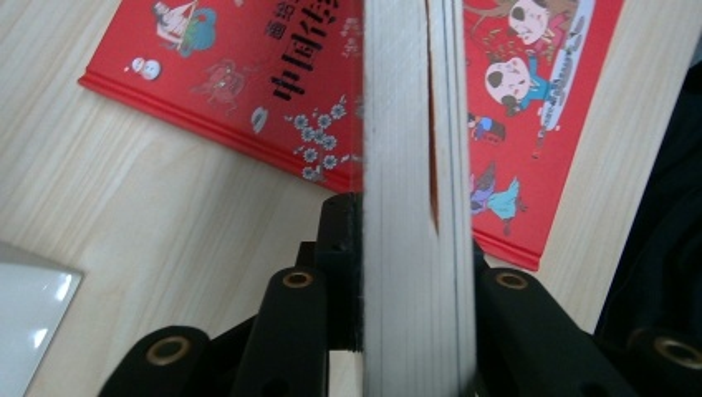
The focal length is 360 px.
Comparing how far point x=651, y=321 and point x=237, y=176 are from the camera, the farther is point x=651, y=321.
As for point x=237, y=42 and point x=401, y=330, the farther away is point x=237, y=42.
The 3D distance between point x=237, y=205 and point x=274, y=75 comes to 6.8 cm.
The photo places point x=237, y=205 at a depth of 18.3 cm.
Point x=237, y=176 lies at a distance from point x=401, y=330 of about 14.4 cm.
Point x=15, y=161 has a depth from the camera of 17.3 cm.
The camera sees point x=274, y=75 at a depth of 18.0 cm.
